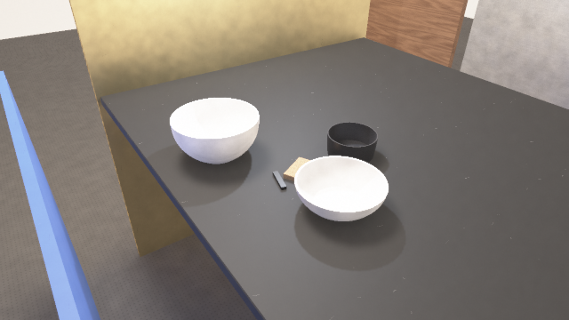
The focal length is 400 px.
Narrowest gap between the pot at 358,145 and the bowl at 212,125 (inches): 6.8
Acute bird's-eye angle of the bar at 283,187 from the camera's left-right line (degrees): 71
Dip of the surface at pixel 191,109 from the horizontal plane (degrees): 85
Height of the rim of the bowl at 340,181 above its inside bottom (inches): 2.2
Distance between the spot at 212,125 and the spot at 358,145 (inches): 15.4
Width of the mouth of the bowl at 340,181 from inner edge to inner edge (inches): 7.2
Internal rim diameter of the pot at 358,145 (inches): 4.7
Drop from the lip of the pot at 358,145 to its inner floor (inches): 2.0
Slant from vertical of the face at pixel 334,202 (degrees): 90
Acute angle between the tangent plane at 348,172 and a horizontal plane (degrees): 54
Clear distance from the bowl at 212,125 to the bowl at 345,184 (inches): 5.9
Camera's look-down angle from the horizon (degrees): 34
